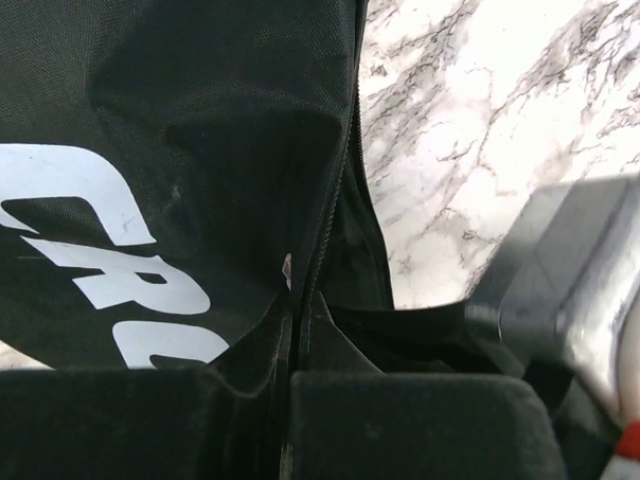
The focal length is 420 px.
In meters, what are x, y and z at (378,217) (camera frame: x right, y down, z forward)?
(0.041, -0.015, 0.290)

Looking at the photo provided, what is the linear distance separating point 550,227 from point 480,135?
0.797ft

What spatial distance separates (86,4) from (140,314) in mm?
153

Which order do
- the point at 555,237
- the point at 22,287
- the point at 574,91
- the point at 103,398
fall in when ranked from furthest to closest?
the point at 574,91, the point at 22,287, the point at 555,237, the point at 103,398

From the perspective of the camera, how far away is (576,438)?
0.07 metres

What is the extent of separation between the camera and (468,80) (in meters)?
0.28

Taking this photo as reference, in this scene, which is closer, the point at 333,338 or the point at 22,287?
the point at 333,338

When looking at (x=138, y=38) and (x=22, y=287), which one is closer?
(x=138, y=38)

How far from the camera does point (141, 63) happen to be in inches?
7.44

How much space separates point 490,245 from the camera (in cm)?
34.8

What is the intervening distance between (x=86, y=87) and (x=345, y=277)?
180mm

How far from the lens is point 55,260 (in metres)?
0.21

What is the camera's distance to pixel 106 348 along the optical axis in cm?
23.6

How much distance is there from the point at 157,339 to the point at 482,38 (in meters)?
0.28

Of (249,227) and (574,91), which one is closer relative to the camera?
(249,227)

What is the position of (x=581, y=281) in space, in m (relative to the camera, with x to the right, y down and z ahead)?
(0.044, 0.007, 0.070)

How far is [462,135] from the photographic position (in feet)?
0.97

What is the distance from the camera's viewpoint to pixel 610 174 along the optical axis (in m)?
0.38

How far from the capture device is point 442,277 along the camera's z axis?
1.108 feet

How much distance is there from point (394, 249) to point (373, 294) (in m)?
0.04

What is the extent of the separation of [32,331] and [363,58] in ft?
0.79

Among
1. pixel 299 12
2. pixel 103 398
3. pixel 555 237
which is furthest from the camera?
pixel 299 12

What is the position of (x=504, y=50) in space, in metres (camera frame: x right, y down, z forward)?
(0.127, -0.130, 0.285)
